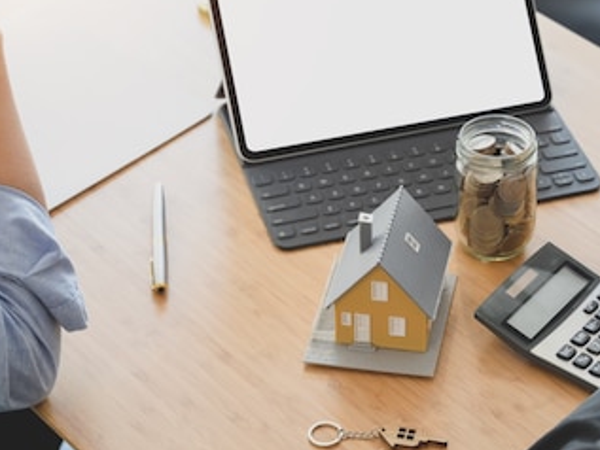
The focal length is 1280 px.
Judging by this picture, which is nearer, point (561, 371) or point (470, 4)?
point (561, 371)

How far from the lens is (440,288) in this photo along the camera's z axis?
1.11 meters

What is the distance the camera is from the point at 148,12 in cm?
149

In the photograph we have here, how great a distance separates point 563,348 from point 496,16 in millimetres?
401

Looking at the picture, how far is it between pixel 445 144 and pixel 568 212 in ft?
0.49

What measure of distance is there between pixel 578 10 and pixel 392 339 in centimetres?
92

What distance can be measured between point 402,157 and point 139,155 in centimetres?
27

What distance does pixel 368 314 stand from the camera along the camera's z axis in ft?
3.58

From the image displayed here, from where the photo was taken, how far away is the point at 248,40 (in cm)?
129

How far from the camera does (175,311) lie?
117 centimetres

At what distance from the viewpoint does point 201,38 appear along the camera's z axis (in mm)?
1458

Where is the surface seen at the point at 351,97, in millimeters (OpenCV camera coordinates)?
(52, -130, 1308)

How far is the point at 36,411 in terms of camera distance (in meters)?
1.10

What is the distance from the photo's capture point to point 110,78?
142 cm

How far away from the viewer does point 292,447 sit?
1.04 metres

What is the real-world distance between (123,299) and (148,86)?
1.01 ft

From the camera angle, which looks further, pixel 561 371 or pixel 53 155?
pixel 53 155

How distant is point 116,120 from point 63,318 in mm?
317

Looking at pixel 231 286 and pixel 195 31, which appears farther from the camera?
pixel 195 31

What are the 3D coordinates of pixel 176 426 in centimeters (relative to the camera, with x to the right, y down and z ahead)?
(-10, 17, 107)

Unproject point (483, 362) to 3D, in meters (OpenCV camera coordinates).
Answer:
(0.16, 0.12, 1.09)
